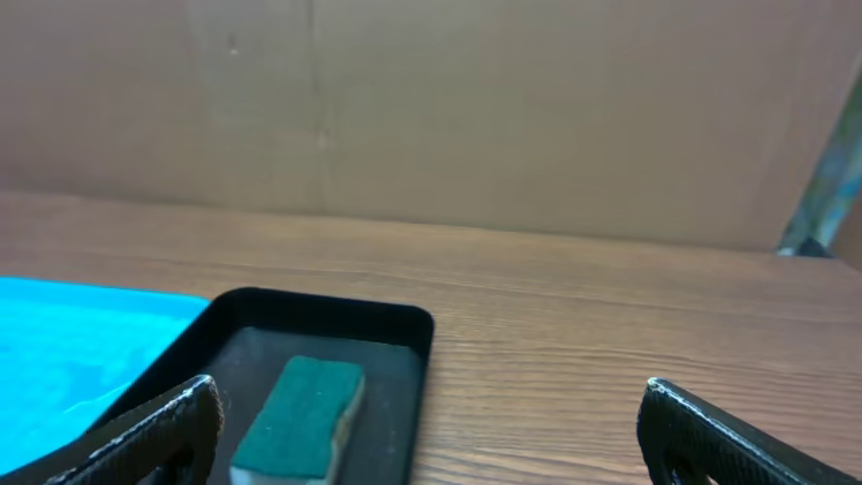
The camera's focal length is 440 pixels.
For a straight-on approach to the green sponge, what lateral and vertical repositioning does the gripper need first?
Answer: 3.2 inches left and 5.7 inches down
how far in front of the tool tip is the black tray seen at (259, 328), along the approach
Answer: Approximately 9.8 inches
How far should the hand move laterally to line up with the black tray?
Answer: 6.0 inches left
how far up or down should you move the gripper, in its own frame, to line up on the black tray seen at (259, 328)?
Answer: 6.4 inches down
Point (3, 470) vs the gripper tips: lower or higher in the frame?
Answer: Lower
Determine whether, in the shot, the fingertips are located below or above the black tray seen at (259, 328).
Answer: Below
